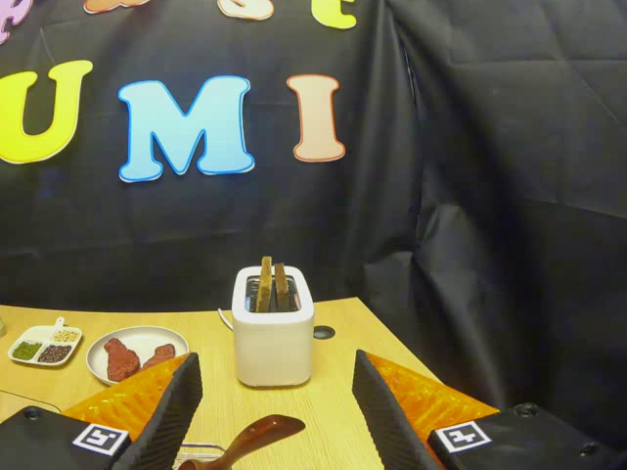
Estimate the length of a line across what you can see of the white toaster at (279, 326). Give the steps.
True size ≈ 11.3 cm
Endpoints: (233, 326), (313, 326)
Size in pixels = 313 - 233 = 80 px
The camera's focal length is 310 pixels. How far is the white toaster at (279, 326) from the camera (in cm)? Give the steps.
Distance from the camera = focal length · true size / size in pixels = 310 · 11.3 / 80 = 43.8 cm
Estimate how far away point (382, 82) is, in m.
0.874
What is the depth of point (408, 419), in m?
0.075
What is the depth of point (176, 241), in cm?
83.2
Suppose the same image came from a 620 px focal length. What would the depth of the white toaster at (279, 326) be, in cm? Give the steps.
Distance from the camera = focal length · true size / size in pixels = 620 · 11.3 / 80 = 87.6 cm
